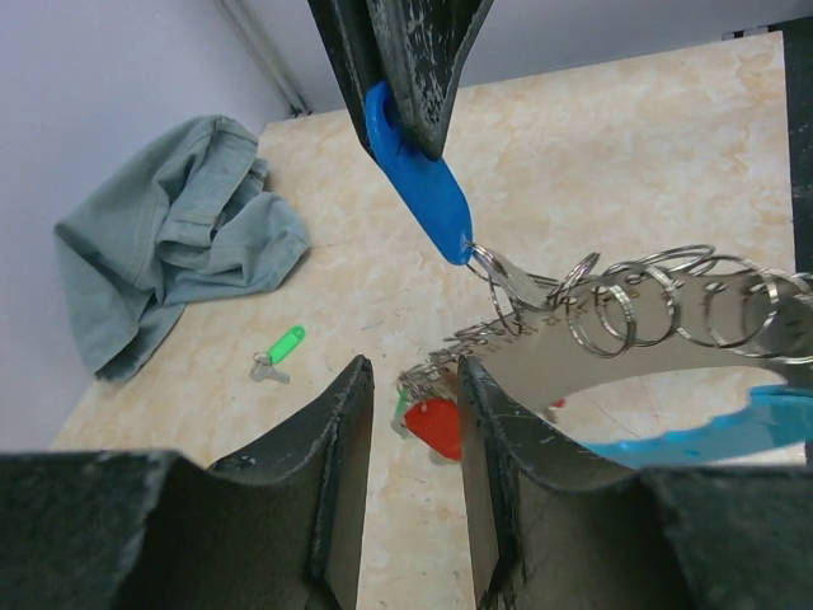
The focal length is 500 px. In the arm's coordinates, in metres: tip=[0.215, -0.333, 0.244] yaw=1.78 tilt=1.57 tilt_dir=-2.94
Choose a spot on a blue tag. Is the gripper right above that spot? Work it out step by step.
Blue tag: at (424, 183)
Spot straight below the gripper: (571, 552)
Gap right in the picture ≈ 0.028 m (measured parallel to the ground, though from here the point appears left of the landing spot)
Gap up in the picture ≈ 0.005 m
Picture right, in the arm's axes = (cos(yaw), sin(yaw)) = (cos(1.78), sin(1.78)) = (-0.208, 0.978)
Picture up, in the arm's axes = (-sin(yaw), cos(yaw)) = (-0.978, -0.208)
Move = gap right × picture right + gap up × picture up = 0.028 × (-0.208, 0.978) + 0.005 × (-0.978, -0.208) = (-0.011, 0.026) m
New position = tip + move = (0.215, -0.333) + (-0.011, 0.026) = (0.204, -0.307) m
Distance to move = √((-0.011)² + 0.026²) = 0.028 m
Lined up (within 0.02 m)? 0.028 ≥ 0.02, so no
